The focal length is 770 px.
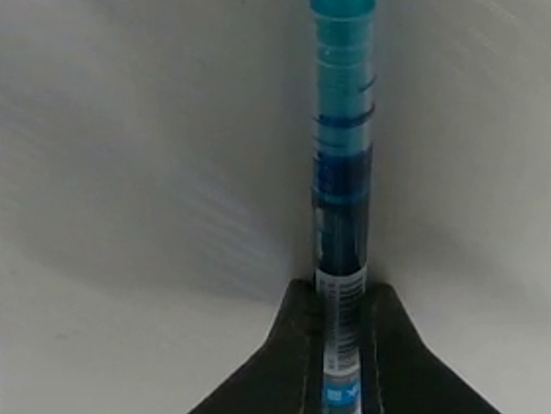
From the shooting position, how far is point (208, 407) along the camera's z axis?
0.293 ft

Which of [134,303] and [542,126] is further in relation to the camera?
[134,303]

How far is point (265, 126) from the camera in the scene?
0.123m

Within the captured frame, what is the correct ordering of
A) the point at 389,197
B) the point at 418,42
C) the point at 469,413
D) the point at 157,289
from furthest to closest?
1. the point at 157,289
2. the point at 389,197
3. the point at 418,42
4. the point at 469,413

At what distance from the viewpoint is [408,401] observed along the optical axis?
8.8cm

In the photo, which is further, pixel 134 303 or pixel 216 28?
pixel 134 303

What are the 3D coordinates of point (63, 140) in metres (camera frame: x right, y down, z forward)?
(-0.035, -0.011, 0.131)

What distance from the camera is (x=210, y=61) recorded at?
116 millimetres

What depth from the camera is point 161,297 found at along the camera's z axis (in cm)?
15.7

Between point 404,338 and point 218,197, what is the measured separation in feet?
0.139

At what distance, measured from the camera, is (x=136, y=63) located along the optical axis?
118mm

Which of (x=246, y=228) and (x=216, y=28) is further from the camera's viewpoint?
(x=246, y=228)

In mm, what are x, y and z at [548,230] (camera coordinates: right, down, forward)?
(48, 4, 131)

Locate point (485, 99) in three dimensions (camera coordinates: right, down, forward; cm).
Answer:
(3.2, -1.6, 11.4)

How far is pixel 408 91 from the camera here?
0.375ft

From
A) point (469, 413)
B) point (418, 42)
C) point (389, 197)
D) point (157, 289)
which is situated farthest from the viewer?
point (157, 289)

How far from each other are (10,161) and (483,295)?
0.290 ft

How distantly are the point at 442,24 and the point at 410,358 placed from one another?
0.046 meters

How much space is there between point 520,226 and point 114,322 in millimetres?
85

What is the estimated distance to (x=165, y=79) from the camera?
0.119m

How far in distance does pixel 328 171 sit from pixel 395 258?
3.1cm

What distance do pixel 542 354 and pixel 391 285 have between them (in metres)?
0.038

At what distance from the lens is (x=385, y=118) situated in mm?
118
